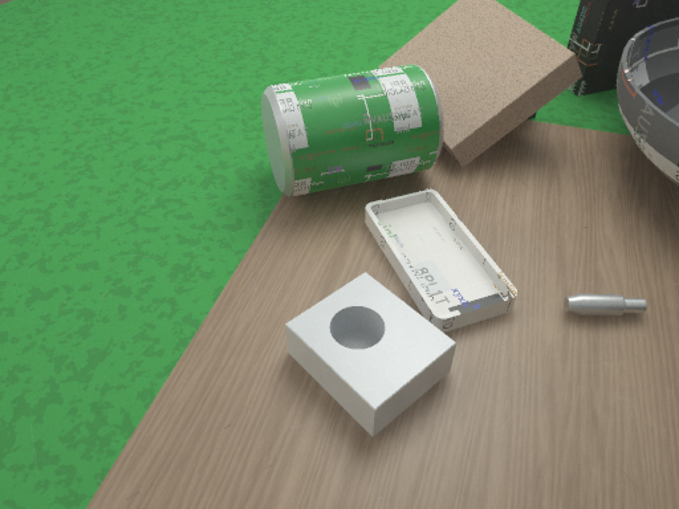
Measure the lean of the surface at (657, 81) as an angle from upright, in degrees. 44
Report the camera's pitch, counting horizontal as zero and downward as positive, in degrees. 44
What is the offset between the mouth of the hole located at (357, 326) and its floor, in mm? 20
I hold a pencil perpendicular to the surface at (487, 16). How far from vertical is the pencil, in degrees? 34
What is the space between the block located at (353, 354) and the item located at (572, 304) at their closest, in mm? 79
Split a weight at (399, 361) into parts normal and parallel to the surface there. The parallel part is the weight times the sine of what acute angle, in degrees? 0
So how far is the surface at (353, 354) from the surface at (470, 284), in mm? 98
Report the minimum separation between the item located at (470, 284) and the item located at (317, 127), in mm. 17
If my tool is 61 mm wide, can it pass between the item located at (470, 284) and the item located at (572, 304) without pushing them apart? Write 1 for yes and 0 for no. 0
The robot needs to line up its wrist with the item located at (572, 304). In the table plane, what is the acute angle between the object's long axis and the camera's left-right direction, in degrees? 2
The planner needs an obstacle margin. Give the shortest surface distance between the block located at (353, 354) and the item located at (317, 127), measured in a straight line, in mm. 84
